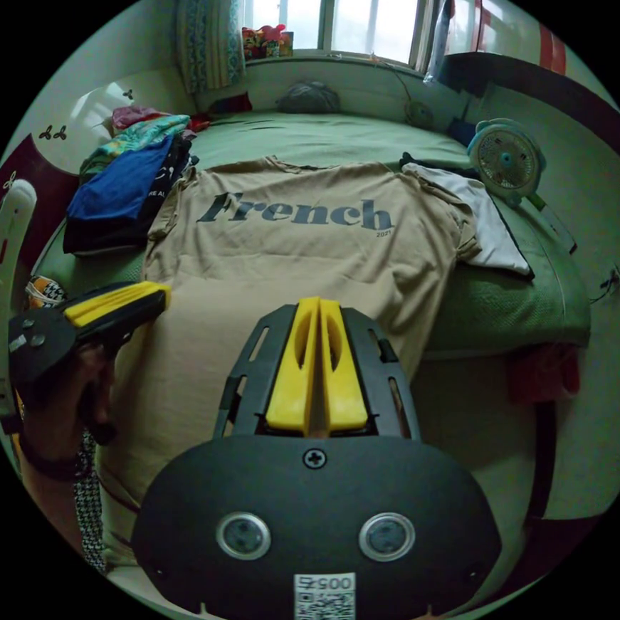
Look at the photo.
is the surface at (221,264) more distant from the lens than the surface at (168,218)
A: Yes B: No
B
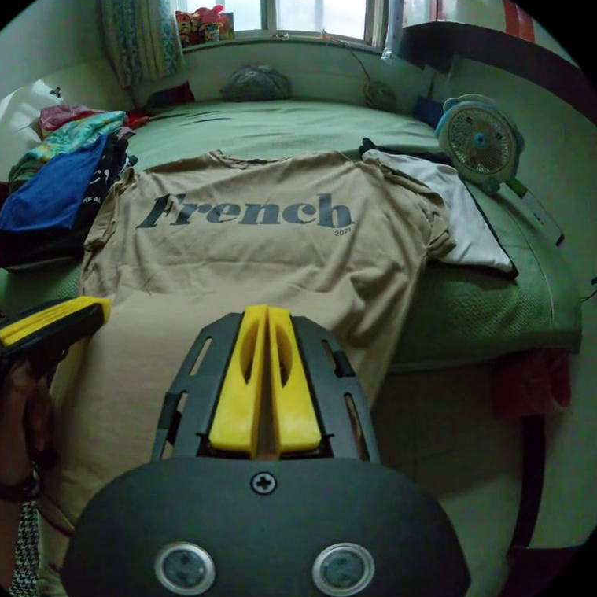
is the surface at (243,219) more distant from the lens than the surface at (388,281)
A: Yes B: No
A
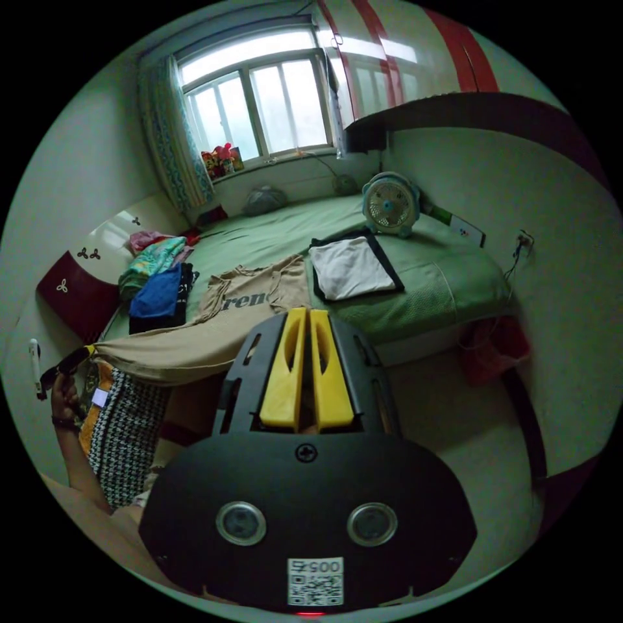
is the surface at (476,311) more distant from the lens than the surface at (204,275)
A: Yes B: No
B
